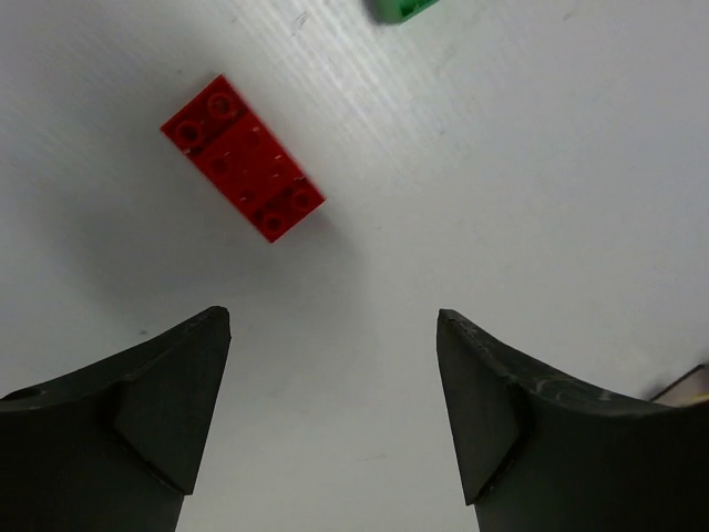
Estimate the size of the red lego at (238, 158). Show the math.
Actual size: about 6.3 cm
Endpoints: (191, 102), (294, 225)
Apparent size = sqrt((294 - 191)^2 + (225 - 102)^2) = 160 px
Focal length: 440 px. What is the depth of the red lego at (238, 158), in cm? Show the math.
Depth = focal length * actual size / apparent size = 440 * 6.3 / 160 = 17.3 cm
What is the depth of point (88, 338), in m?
0.214
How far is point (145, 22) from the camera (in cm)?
16.2
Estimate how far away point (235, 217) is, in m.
0.204
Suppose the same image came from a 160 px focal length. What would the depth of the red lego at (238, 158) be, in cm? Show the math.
Depth = focal length * actual size / apparent size = 160 * 6.3 / 160 = 6.3 cm
